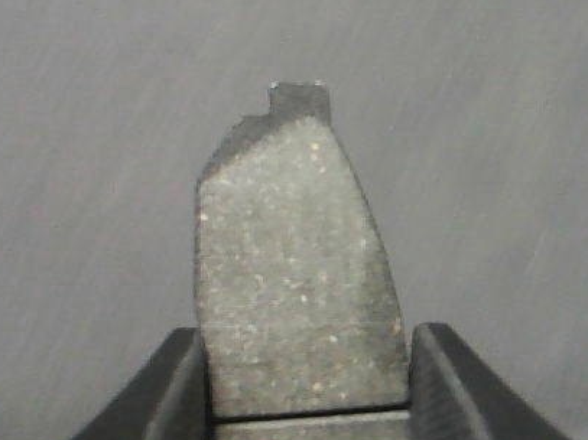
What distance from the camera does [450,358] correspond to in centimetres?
10.1

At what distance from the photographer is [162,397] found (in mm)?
93

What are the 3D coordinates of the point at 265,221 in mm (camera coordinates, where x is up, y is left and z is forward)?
(0, 5, 115)

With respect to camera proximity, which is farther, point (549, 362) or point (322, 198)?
point (549, 362)

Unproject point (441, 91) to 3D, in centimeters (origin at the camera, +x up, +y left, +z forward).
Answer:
(4.9, -5.7, 27.2)

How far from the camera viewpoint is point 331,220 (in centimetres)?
11.6

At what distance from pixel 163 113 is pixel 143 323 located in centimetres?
7.8

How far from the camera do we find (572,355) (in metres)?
0.26

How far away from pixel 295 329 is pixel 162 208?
15.6 cm

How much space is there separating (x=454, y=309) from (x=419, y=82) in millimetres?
87

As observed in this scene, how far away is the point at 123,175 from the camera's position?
0.862 ft

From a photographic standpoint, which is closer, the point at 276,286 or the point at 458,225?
the point at 276,286

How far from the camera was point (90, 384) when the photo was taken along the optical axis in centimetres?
25.0

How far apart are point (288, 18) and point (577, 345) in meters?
0.16

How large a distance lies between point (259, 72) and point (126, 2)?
58mm

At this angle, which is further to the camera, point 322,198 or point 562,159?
point 562,159

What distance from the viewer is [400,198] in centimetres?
26.5

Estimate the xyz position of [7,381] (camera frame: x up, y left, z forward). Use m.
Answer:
(-0.055, 0.097, 0.249)

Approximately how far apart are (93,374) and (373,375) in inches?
6.34

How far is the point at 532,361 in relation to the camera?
0.26 meters

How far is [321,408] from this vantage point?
4.50 inches
